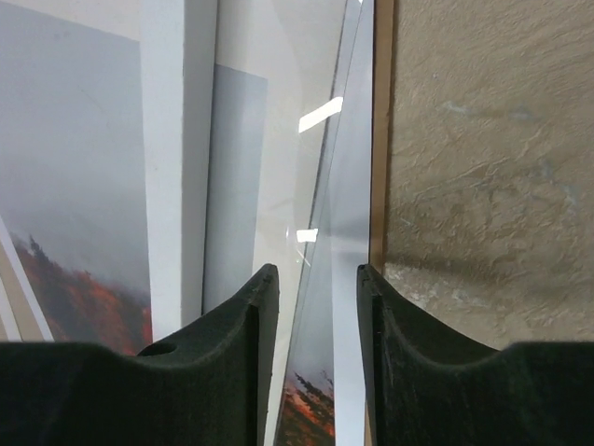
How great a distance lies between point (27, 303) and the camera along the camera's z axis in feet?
1.138

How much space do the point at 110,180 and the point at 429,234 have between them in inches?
6.58

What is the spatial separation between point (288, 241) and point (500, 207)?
84 mm

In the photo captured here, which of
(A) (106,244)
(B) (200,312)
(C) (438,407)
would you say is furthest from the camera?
(A) (106,244)

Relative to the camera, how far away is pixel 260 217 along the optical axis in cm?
17.5

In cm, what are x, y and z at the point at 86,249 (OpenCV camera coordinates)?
(-13.2, 1.7, 26.2)

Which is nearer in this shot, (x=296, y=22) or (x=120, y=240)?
(x=296, y=22)

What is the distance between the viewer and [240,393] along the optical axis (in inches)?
3.00

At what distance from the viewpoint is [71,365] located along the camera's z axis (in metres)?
0.034

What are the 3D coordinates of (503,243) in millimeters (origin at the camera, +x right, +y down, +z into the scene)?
(68, 7, 129)

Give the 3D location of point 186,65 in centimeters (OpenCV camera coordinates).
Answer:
(-3.8, -5.5, 14.5)

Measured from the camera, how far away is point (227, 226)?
18.7 centimetres

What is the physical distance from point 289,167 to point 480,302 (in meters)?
0.087

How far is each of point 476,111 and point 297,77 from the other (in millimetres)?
60

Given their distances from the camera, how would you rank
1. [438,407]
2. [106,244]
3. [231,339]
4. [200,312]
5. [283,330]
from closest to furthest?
[438,407], [231,339], [283,330], [200,312], [106,244]

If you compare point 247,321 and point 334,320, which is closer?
point 247,321

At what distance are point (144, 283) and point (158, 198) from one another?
0.291 ft

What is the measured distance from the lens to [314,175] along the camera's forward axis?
15.3 cm

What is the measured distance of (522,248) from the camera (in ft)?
0.416

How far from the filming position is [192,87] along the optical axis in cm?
15.1

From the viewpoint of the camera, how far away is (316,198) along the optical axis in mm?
156

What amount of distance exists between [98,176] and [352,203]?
5.82 inches

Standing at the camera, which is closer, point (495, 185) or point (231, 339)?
point (231, 339)
